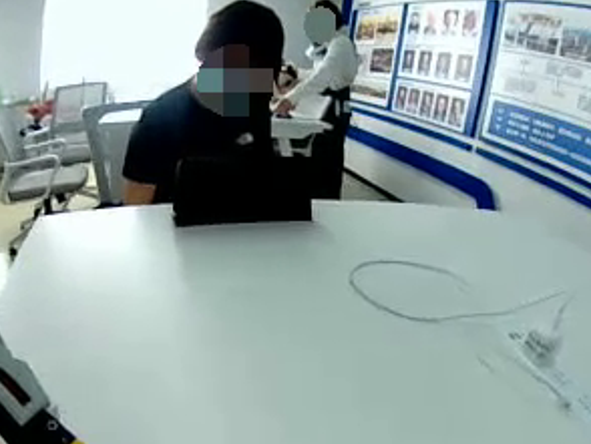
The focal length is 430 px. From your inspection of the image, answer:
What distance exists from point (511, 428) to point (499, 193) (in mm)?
2551

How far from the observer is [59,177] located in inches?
87.19

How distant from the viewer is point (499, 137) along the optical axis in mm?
2531

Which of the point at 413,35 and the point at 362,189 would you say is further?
the point at 362,189

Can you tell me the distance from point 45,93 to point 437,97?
11.925ft

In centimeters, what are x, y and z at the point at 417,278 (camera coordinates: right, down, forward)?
(16.7, 7.3, 56.3)

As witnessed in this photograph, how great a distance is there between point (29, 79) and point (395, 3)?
3574 millimetres

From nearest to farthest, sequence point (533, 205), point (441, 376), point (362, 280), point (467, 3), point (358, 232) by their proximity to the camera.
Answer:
1. point (441, 376)
2. point (362, 280)
3. point (358, 232)
4. point (533, 205)
5. point (467, 3)

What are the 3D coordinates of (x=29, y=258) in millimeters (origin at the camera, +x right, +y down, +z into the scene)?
(-369, 29, 508)

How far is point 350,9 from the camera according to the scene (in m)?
4.292

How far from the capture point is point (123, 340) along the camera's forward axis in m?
0.363

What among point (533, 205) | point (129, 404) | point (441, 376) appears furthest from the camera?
point (533, 205)

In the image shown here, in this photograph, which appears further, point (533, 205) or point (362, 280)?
point (533, 205)

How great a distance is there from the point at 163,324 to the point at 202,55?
0.649 m

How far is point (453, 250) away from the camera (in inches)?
27.39

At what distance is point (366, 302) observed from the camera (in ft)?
1.583

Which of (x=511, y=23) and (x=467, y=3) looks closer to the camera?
(x=511, y=23)

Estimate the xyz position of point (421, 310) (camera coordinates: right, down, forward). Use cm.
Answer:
(15.0, 10.1, 48.1)

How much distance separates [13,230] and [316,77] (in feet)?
7.397

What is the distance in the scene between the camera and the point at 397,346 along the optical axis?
0.404m

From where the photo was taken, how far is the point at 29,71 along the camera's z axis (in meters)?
3.557

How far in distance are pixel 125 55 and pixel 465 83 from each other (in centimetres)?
312.6

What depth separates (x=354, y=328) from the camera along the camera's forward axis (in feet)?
1.397
